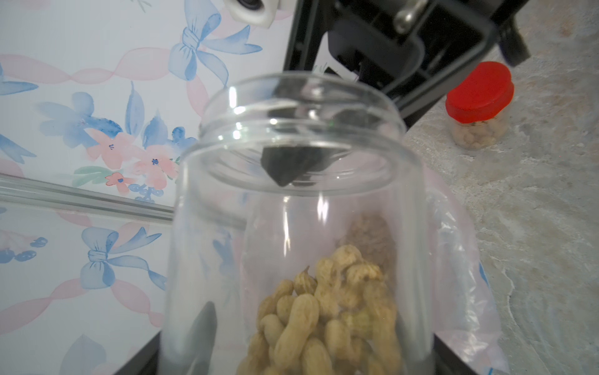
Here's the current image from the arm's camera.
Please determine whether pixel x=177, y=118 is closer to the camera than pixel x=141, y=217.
Yes
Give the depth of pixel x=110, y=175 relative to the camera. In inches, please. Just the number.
19
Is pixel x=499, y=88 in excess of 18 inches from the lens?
No
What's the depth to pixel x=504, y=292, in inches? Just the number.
12
